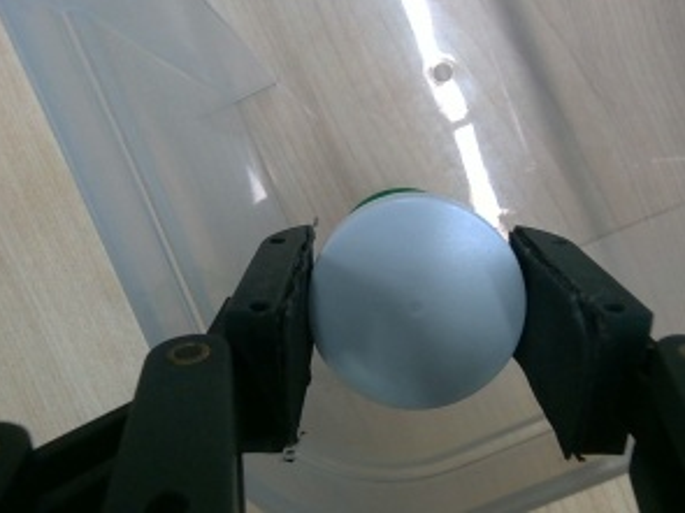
> What's the camera depth reading for the silver can seen at x=416, y=298 (centimetres)? No need to be exact. Return JSON.
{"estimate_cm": 8}
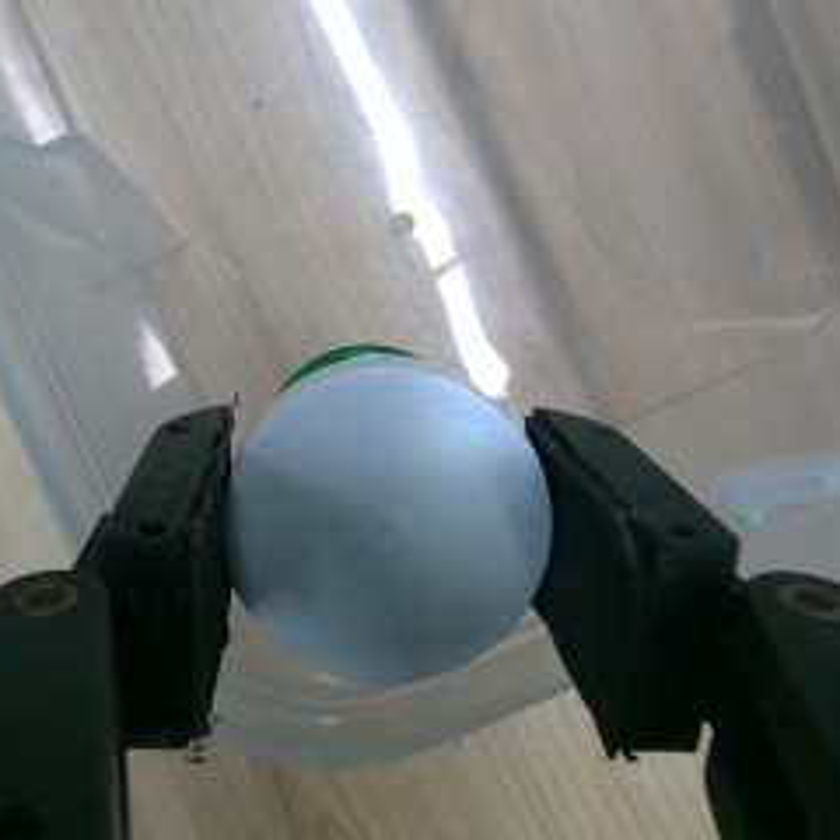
> What's the camera depth reading for the small white bottle seen at x=386, y=533 (centimetres)? No need to be exact. Return JSON.
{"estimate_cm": 8}
